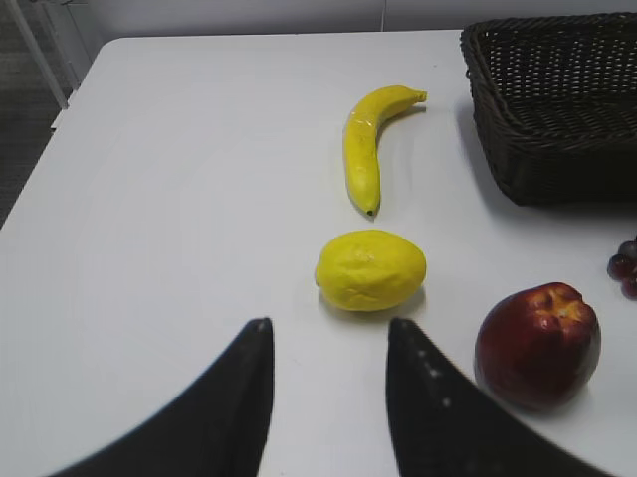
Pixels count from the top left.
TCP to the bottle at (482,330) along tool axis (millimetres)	not in the image
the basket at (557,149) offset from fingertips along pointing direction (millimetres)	261
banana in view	yes
